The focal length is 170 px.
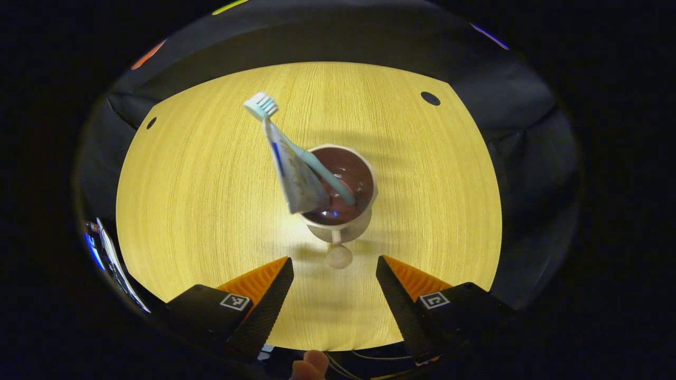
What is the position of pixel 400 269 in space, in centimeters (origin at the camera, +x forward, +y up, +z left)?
(11.2, -6.6, -4.9)

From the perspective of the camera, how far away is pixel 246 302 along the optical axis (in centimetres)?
6.3

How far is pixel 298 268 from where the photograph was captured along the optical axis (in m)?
0.232

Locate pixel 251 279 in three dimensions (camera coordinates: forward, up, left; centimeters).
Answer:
(9.6, -7.1, 6.2)

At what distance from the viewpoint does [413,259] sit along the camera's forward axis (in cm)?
24.6

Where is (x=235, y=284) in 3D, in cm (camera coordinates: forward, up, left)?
(8.6, -7.1, 7.0)

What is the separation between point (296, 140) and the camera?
280mm

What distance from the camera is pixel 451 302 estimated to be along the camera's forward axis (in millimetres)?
56

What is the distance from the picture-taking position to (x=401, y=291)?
87 millimetres

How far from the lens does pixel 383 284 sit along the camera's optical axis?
0.122 meters

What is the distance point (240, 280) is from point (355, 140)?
28.5 cm

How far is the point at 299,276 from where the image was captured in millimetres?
227

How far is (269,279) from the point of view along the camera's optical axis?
101mm
